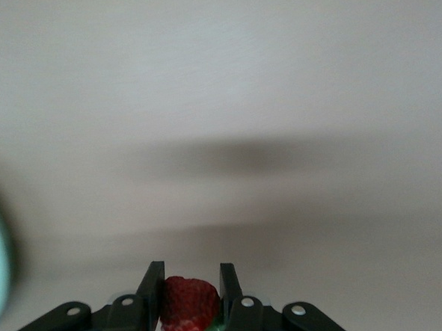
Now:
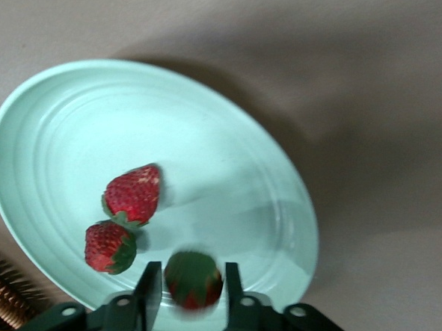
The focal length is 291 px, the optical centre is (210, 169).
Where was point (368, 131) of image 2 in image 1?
[54, 217]
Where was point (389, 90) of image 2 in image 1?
[62, 198]
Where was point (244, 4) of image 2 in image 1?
out of view
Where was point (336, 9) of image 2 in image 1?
[38, 155]
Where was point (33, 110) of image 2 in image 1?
out of view
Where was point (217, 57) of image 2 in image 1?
out of view
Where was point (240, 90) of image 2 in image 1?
out of view
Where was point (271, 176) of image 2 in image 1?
out of view
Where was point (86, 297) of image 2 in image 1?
out of view
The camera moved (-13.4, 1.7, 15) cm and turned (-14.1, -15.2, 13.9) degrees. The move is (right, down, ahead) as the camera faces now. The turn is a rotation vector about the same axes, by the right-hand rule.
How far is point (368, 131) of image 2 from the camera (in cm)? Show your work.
Match in image 1: (54, 217)
Lens distortion: small
Corrected for the turn = (54, 217) rotated by (14.1, 15.2, -13.9) degrees = (150, 167)
Parallax in x = 150 - 368 = -218 px
Pixels from centre = 150 - 210 = -60 px
Depth = (focal length * move right - pixels from centre * move ahead) / parallax = (291 * (-13.4) - (-60) * 15) / (-218) = (-3899.4 - (-900)) / (-218) = -2999.4 / (-218) = 13.8 cm
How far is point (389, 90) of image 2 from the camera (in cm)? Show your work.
Match in image 1: (62, 198)
Lens distortion: small
Corrected for the turn = (62, 198) rotated by (14.1, 15.2, -13.9) degrees = (151, 150)
Parallax in x = 151 - 389 = -238 px
Pixels from centre = 151 - 210 = -59 px
Depth = (focal length * move right - pixels from centre * move ahead) / parallax = (291 * (-13.4) - (-59) * 15) / (-238) = (-3899.4 - (-885)) / (-238) = -3014.4 / (-238) = 12.7 cm
